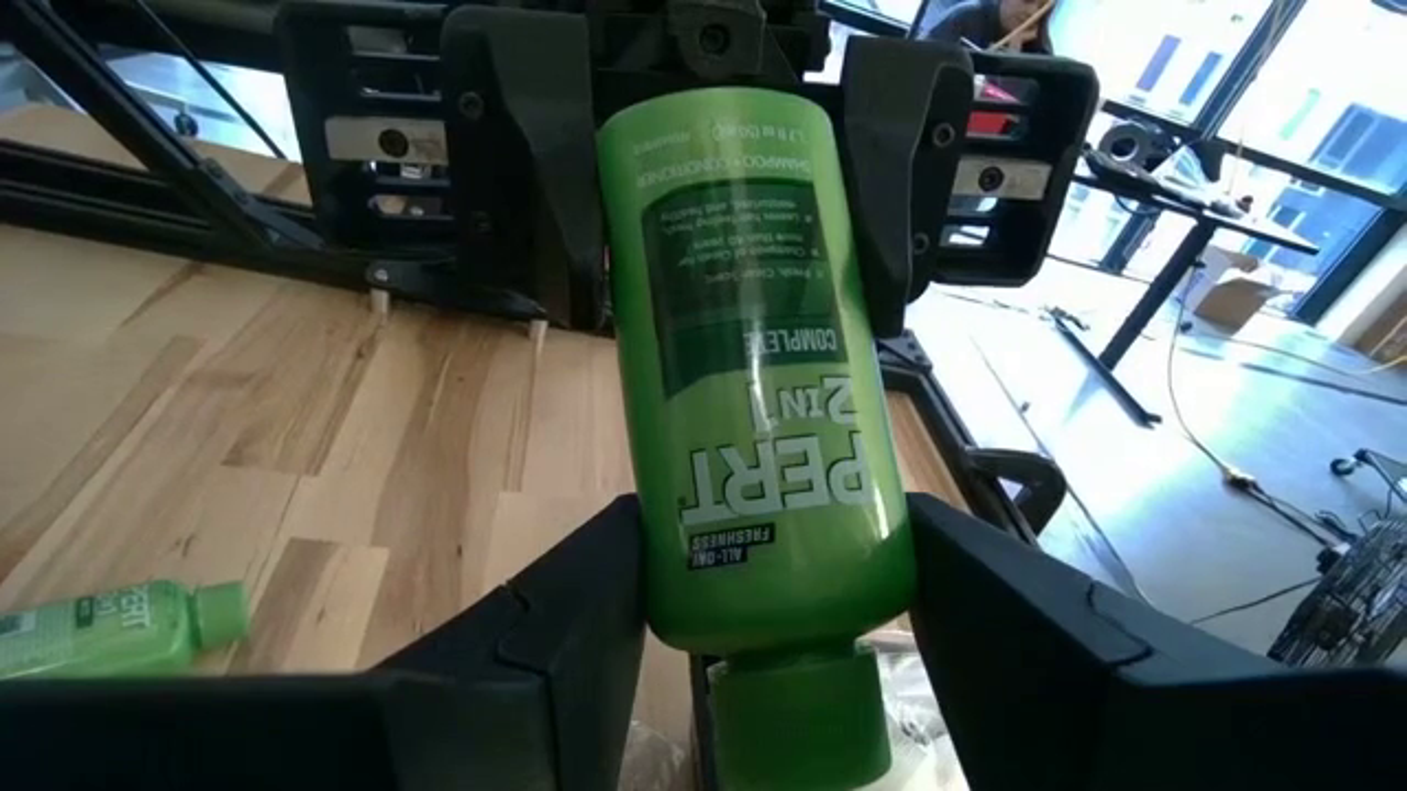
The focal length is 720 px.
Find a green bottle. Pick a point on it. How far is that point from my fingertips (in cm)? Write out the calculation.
Where the fingertips would meet: at (786, 517), depth: about 10.9 cm
Green bottle: at (779, 550), depth: about 8.8 cm
Ahead = object depth - fingertip depth = 8.8 - 10.9 = -2.1 cm
Right of the fingertips: about -0.3 cm
Down from the fingertips: about 0.1 cm
Straight-line distance = sqrt(ahead^2 + right^2 + down^2) = sqrt((-2.1)^2 + (-0.3)^2 + 0.1^2) = 2.1 cm
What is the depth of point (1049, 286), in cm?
362.6
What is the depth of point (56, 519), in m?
0.299
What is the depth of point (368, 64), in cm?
15.4
